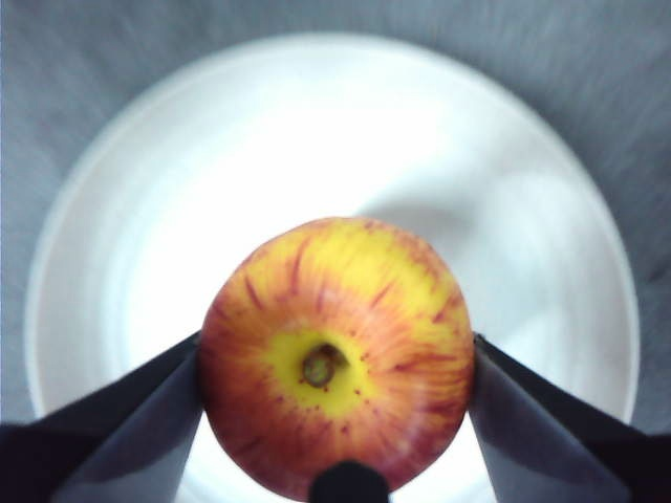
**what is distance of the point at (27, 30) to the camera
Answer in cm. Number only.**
19.6

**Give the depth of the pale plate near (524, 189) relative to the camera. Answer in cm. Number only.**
16.1

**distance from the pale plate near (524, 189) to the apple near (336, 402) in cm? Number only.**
10.2

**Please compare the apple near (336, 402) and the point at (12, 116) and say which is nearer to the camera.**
apple near (336, 402)

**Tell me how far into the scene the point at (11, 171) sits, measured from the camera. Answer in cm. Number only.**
19.6

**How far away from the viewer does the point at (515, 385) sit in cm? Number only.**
10.0

